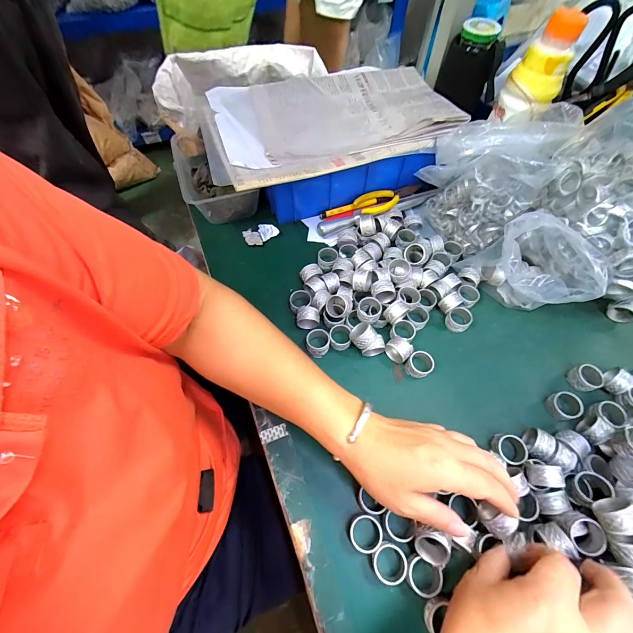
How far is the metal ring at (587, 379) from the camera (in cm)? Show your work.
Endpoints: (566, 378), (604, 378)
True size ≈ 4.2 cm
Size in the image = 604 − 566 = 38 px
Focal length ≈ 310 px
Distance = focal length × true size / size in the image = 310 × 4.2 / 38 = 34.3 cm
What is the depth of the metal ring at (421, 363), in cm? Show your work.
Endpoints: (405, 364), (434, 364)
True size ≈ 3.4 cm
Size in the image = 434 − 405 = 29 px
Distance = focal length × true size / size in the image = 310 × 3.4 / 29 = 36.3 cm
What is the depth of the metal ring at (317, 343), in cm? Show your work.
Endpoints: (317, 328), (317, 358)
True size ≈ 3.5 cm
Size in the image = 358 − 328 = 30 px
Distance = focal length × true size / size in the image = 310 × 3.5 / 30 = 36.2 cm
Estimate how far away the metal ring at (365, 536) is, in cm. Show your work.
Endpoints: (365, 513), (365, 555)
True size ≈ 3.7 cm
Size in the image = 555 − 513 = 42 px
Distance = focal length × true size / size in the image = 310 × 3.7 / 42 = 27.3 cm
